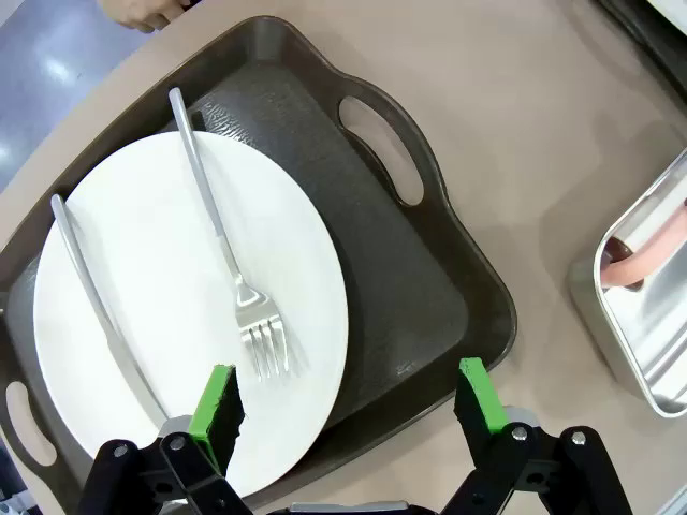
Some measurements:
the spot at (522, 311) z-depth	0.23 m.
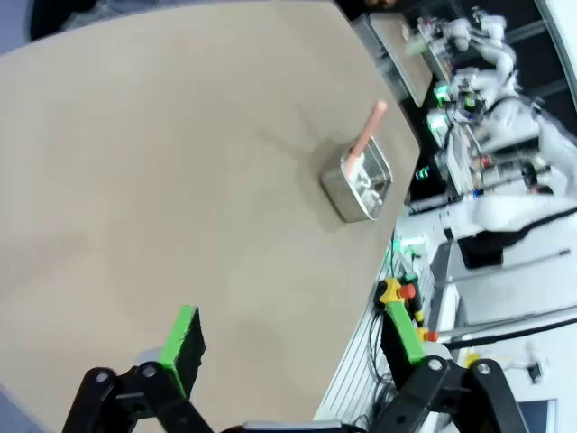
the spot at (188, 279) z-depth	0.33 m.
